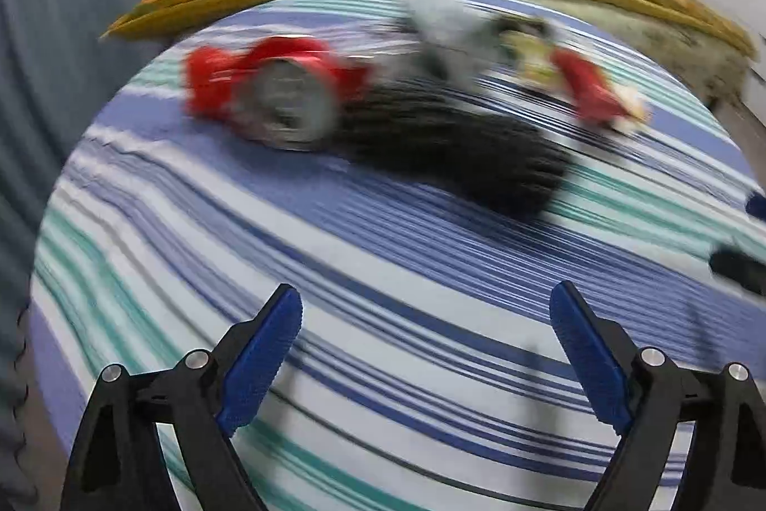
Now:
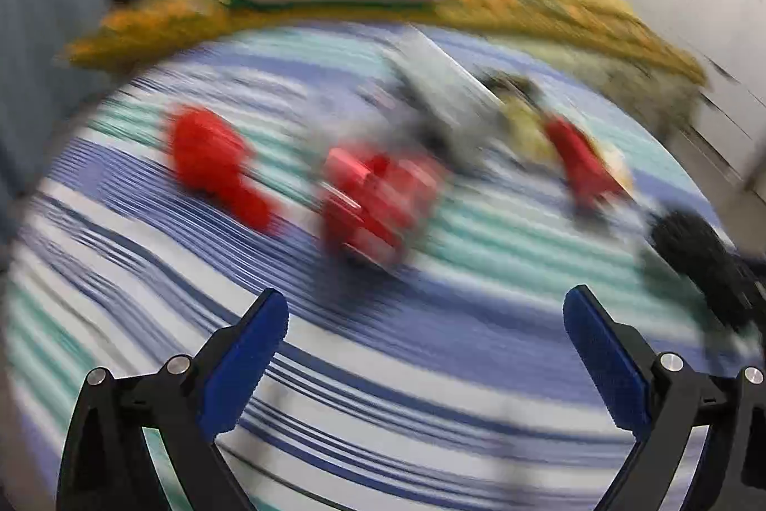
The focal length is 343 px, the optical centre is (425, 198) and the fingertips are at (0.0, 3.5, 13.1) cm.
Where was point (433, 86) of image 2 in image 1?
[428, 16]
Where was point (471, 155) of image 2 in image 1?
[470, 78]
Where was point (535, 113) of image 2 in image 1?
[544, 45]
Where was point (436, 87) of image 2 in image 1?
[433, 17]
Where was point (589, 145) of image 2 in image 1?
[598, 75]
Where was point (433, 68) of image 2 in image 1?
[434, 3]
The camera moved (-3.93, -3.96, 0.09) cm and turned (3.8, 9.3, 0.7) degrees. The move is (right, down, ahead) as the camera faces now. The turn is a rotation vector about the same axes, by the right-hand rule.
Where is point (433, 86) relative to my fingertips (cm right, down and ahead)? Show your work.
In image 1: (428, 16)
Lens distortion: noticeable, but triangulation still works here
With the camera's turn undone = (428, 16) rotated by (-3.8, -9.3, -0.7) degrees = (371, 43)
Shift in x = 371 - 433 = -62 px
Pixels from centre = 371 - 425 = -54 px
Depth = (focal length · move right - pixels from centre · move ahead) / shift = (343 · (-3.93) - (-54) · 0.09) / (-62) = (-1347.99 - (-4.86)) / (-62) = -1343.13 / (-62) = 21.7 cm
Right of the camera ≈ 0.5 cm
Down from the camera ≈ -7.4 cm
Offset = (right, down, depth) - fingertips = (0.5, -7.4, 21.7) - (0.0, 3.5, 13.1) = (0.5, -10.9, 8.6) cm
Is that point where the fingertips would close? no
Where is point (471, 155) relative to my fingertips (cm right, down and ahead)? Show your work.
In image 1: (470, 78)
Lens distortion: small
With the camera's turn undone = (470, 78) rotated by (-3.8, -9.3, -0.7) degrees = (412, 104)
Shift in x = 412 - 471 = -59 px
Pixels from centre = 412 - 425 = -13 px
Depth = (focal length · move right - pixels from centre · move ahead) / shift = (343 · (-3.93) - (-13) · 0.09) / (-59) = (-1347.99 - (-1.17)) / (-59) = -1346.82 / (-59) = 22.8 cm
Right of the camera = (x - centre x) · depth / focal length = (471 - 425) · 22.8 / 343 = 3.1 cm
Down from the camera = (y - centre y) · depth / focal length = (155 - 198) · 22.8 / 343 = -2.9 cm
Offset = (right, down, depth) - fingertips = (3.1, -2.9, 22.8) - (0.0, 3.5, 13.1) = (3.1, -6.4, 9.7) cm
Is that point where the fingertips would close? no
